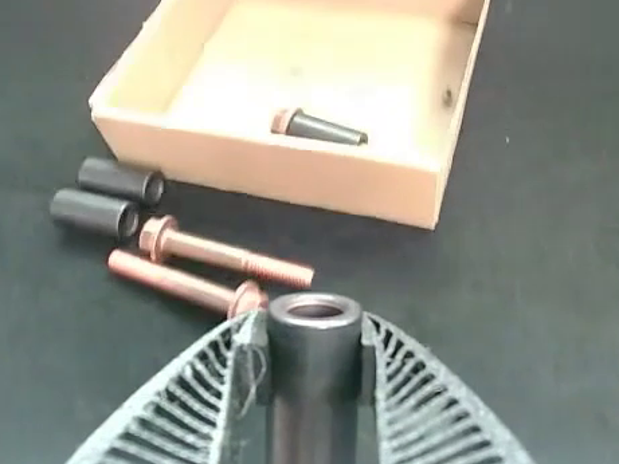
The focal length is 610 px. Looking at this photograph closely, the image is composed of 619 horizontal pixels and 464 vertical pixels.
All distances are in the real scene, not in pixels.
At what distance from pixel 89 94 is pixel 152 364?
0.620 ft

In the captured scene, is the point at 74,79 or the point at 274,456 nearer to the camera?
the point at 274,456

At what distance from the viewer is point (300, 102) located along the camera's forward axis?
337mm

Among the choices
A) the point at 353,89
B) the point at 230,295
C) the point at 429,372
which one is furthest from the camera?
the point at 353,89

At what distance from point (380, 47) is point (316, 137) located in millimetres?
96

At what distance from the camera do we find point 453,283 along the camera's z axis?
0.259 metres

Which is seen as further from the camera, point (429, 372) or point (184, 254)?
point (184, 254)

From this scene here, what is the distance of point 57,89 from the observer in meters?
0.373

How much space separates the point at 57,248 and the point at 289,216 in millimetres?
113

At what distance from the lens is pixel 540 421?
221 millimetres

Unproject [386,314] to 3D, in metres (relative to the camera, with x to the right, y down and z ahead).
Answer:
(0.032, 0.035, 0.255)

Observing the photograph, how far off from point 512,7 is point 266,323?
32.0 centimetres

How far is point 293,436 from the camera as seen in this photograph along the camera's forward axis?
0.400 feet

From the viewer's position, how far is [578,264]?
10.13 inches

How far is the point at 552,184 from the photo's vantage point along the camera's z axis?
0.284 m

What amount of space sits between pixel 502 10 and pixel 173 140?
8.67 inches

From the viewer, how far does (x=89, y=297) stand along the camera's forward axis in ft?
0.912

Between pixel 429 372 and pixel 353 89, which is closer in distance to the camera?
pixel 429 372

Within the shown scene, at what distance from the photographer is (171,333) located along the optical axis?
262 millimetres

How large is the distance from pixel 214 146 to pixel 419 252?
0.340ft

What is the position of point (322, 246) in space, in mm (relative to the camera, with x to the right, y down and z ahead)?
(6, 6, 280)

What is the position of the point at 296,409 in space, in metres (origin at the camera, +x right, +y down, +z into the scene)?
(-0.003, 0.035, 0.120)

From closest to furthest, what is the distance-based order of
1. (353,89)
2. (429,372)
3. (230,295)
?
(429,372) < (230,295) < (353,89)
